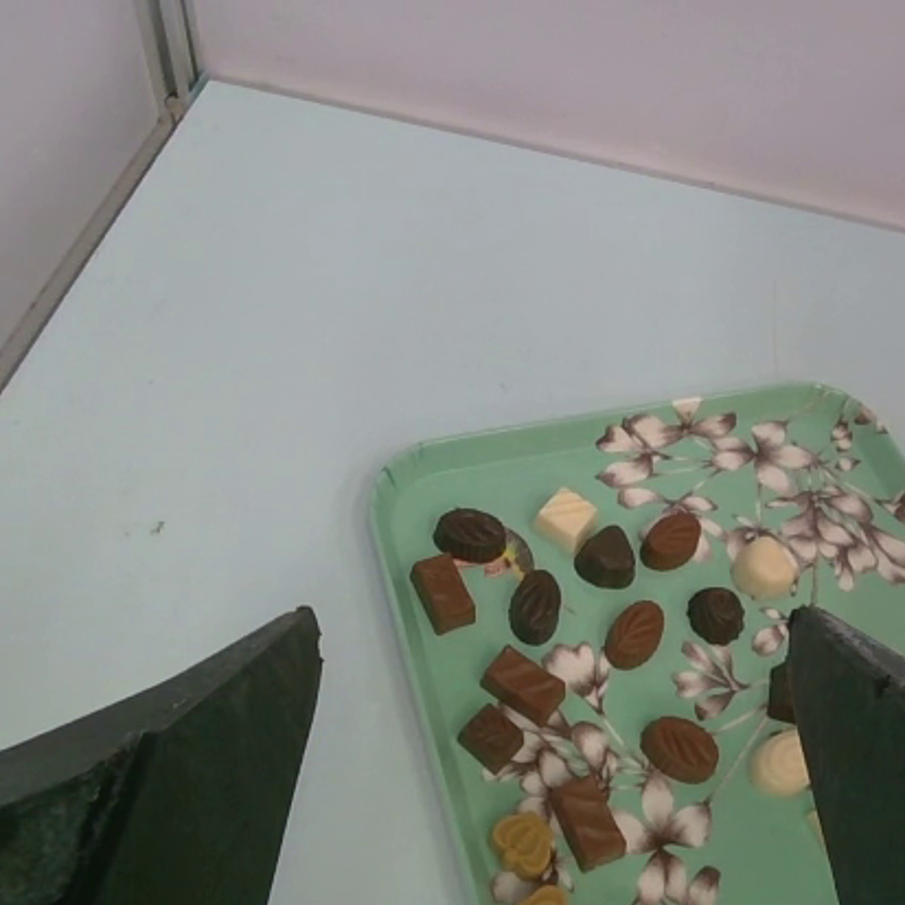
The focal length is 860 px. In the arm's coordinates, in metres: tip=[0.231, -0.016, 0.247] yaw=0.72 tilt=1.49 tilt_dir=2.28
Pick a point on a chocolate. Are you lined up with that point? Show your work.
Chocolate: pixel (513, 680)
Spot straight below the gripper: (468, 899)
Error right in the picture ≈ 0.015 m
Error up in the picture ≈ 0.092 m
Picture right, in the arm's axes = (cos(yaw), sin(yaw)) = (cos(0.72), sin(0.72)) = (0.752, 0.659)
Picture up, in the arm's axes = (-sin(yaw), cos(yaw)) = (-0.659, 0.752)
Move = error right * picture right + error up * picture up = 0.015 * (0.752, 0.659) + 0.092 * (-0.659, 0.752) = (-0.049, 0.079) m
Target = tip + move = (0.231, -0.016) + (-0.049, 0.079) = (0.182, 0.063) m
Distance to move = sqrt((-0.049)^2 + 0.079^2) = 0.093 m
Lined up (within 0.02 m)? 0.093 >= 0.02, so no
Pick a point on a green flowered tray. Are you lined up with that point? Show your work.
Green flowered tray: pixel (796, 465)
Spot straight below the gripper: (468, 899)
Error right in the picture ≈ 0.177 m
Error up in the picture ≈ 0.244 m
Picture right, in the arm's axes = (cos(yaw), sin(yaw)) = (cos(0.72), sin(0.72)) = (0.752, 0.659)
Picture up, in the arm's axes = (-sin(yaw), cos(yaw)) = (-0.659, 0.752)
Move = error right * picture right + error up * picture up = 0.177 * (0.752, 0.659) + 0.244 * (-0.659, 0.752) = (-0.028, 0.300) m
Target = tip + move = (0.231, -0.016) + (-0.028, 0.300) = (0.203, 0.284) m
Distance to move = sqrt((-0.028)^2 + 0.300^2) = 0.301 m
Lined up (within 0.02 m)? 0.301 >= 0.02, so no
